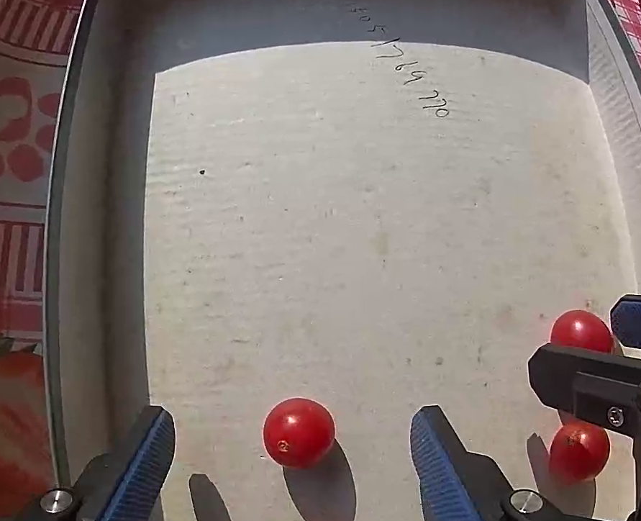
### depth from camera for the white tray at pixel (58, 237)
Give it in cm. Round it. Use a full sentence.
In camera coordinates, the white tray at pixel (58, 237) has a depth of 11 cm.

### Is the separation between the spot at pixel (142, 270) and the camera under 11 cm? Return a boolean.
False

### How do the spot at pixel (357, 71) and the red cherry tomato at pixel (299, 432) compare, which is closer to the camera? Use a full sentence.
Of the spot at pixel (357, 71) and the red cherry tomato at pixel (299, 432), the lower depth value goes to the red cherry tomato at pixel (299, 432).

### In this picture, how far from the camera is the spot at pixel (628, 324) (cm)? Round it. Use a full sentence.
The spot at pixel (628, 324) has a depth from the camera of 13 cm.

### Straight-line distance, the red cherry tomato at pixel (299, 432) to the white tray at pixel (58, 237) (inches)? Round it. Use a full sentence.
The 3D distance between the red cherry tomato at pixel (299, 432) and the white tray at pixel (58, 237) comes to 3 in.

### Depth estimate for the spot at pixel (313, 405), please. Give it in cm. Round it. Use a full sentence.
The spot at pixel (313, 405) lies at roughly 12 cm from the camera.

